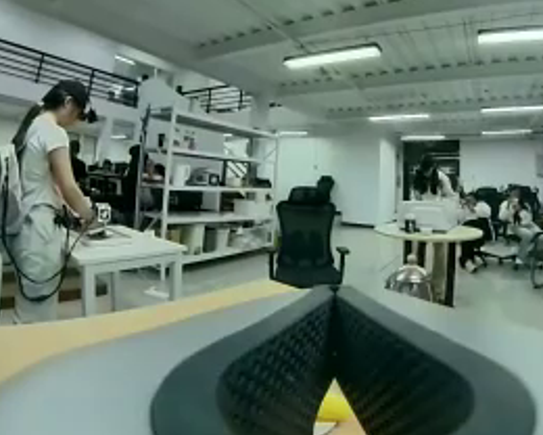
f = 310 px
Is the surface at (368, 264) nearer the camera than the surface at (299, 101), or is it the reverse? Answer: The surface at (368, 264)
Please report the distance between the lens and the surface at (38, 76). Answer: 5.11m
What's the depth of the surface at (529, 291) in this frame? Answer: 2.66m
Give me the depth of the surface at (149, 166). Answer: 3.76m
